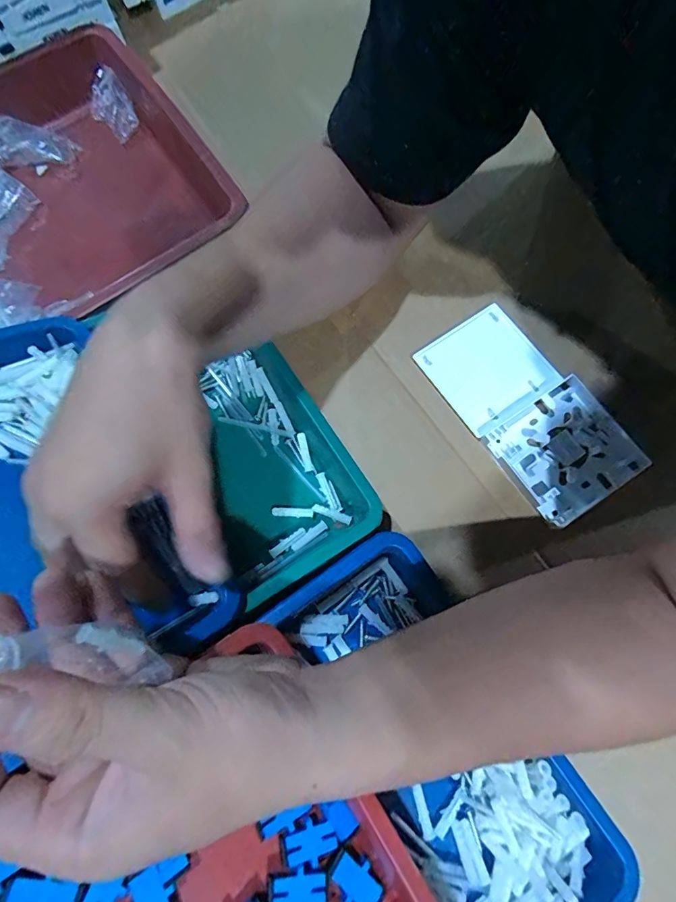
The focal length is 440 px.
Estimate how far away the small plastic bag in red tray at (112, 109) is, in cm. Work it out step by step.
Endpoints: (96, 71), (130, 138)
Actual span ~ 7.1 cm
Apparent span = sqrt((130 - 96)**2 + (138 - 71)**2) = 75 px
Depth = focal length * actual span / apparent span = 440 * 7.1 / 75 = 41.7 cm
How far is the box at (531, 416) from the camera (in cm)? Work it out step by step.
Endpoints: (457, 326), (605, 499)
Actual span ~ 17.8 cm
Apparent span = sqrt((605 - 457)**2 + (499 - 326)**2) = 228 px
Depth = focal length * actual span / apparent span = 440 * 17.8 / 228 = 34.4 cm
